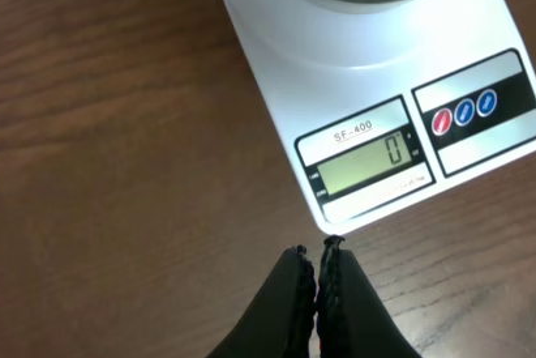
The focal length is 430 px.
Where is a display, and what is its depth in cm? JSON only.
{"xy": [378, 156], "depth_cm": 24.3}
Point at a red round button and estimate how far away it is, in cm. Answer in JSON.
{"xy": [442, 119], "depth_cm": 24.5}
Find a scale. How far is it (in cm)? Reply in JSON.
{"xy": [402, 93], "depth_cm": 24.3}
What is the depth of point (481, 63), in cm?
24.6
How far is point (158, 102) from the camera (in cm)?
26.1
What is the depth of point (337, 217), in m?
0.24
